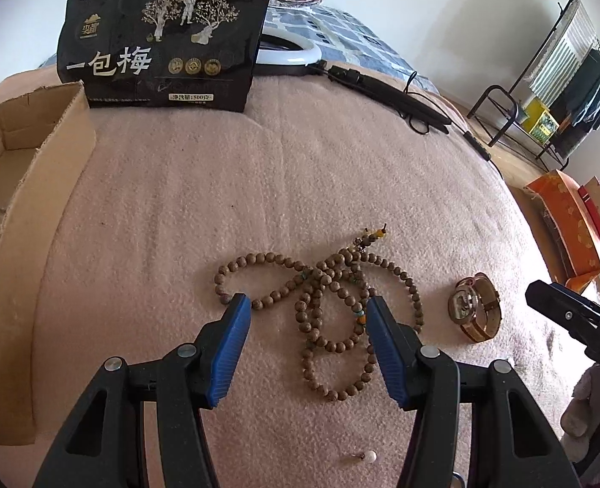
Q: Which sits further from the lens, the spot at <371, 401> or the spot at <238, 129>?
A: The spot at <238, 129>.
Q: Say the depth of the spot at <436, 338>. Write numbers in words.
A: Seventeen centimetres.
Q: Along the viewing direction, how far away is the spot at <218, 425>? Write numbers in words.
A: Eleven centimetres.
